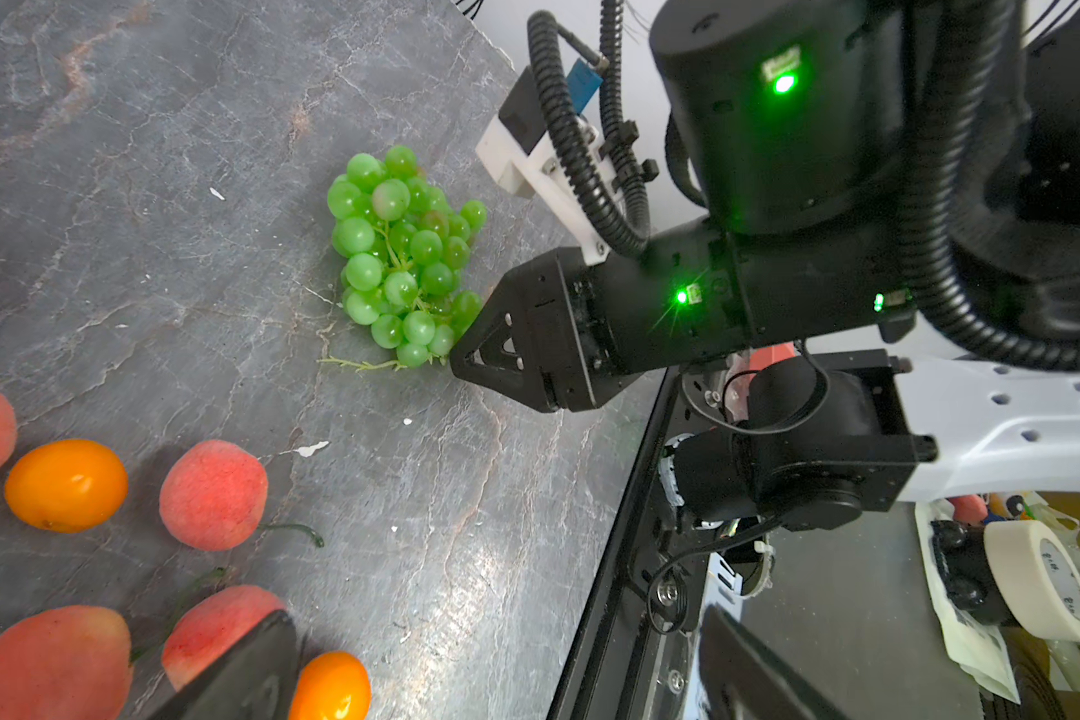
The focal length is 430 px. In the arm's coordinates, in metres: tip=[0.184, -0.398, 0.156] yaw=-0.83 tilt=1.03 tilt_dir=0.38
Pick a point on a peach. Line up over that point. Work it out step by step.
Peach: at (45, 691)
Where the gripper would land: (347, 618)
Error right in the picture ~ -0.096 m
Error up in the picture ~ -0.018 m
Picture right, in the arm's axes = (cos(yaw), sin(yaw)) = (cos(-0.83), sin(-0.83)) = (0.675, -0.738)
Picture up, in the arm's axes = (-sin(yaw), cos(yaw)) = (0.738, 0.675)
Move = error right * picture right + error up * picture up = -0.096 * (0.675, -0.738) + (-0.018) * (0.738, 0.675) = (-0.078, 0.059) m
Target = tip + move = (0.184, -0.398) + (-0.078, 0.059) = (0.106, -0.339) m
Distance to move = sqrt((-0.078)**2 + 0.059**2) = 0.098 m
Lined up to begin with (within 0.02 m)? 0.098 >= 0.02, so no
